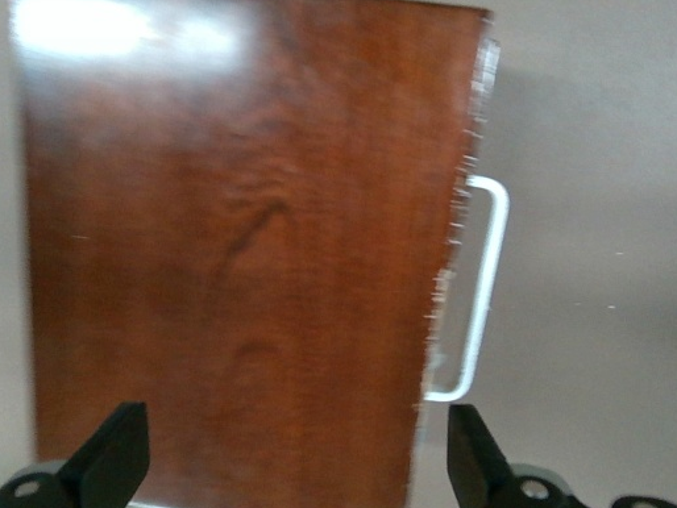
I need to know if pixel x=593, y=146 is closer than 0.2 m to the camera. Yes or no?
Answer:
no
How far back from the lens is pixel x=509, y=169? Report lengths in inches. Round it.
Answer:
19 in
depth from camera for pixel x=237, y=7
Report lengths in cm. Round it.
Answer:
26 cm
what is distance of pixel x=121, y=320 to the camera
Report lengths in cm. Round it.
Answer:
32 cm
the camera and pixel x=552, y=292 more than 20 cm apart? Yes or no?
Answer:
yes
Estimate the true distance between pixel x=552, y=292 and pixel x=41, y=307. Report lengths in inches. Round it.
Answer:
18 in
